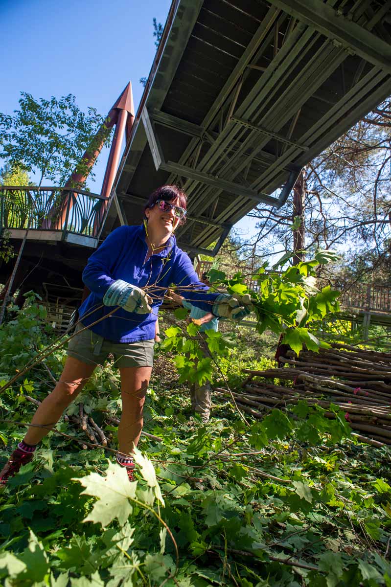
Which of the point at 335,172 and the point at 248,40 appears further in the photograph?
the point at 335,172

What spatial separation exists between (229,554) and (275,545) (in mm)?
268

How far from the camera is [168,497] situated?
1778 mm

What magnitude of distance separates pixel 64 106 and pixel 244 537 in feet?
29.5

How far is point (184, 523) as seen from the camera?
149cm

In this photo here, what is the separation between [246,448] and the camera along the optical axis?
266 cm

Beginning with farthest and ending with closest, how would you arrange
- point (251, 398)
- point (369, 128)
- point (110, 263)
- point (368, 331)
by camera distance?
point (368, 331)
point (369, 128)
point (251, 398)
point (110, 263)

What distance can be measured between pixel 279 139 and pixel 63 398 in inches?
185

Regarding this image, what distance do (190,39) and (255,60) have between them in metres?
0.86

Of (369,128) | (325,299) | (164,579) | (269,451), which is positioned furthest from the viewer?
(369,128)

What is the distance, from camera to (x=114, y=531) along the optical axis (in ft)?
3.64

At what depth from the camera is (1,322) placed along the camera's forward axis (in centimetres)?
650

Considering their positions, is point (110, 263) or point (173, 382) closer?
point (110, 263)

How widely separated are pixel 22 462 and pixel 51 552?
67 centimetres

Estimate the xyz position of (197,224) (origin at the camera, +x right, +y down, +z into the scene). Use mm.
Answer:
(51, -1811, 8656)

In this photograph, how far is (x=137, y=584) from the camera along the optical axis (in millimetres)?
1013

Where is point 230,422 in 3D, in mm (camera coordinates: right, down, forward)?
(426, 1560, 4004)

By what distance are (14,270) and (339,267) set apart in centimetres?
1165

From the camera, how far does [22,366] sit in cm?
367

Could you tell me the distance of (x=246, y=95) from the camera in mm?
4879

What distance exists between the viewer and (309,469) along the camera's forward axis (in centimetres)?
277

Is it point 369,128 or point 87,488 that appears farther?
point 369,128

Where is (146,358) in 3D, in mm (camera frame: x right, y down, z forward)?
(-298, 394, 2014)
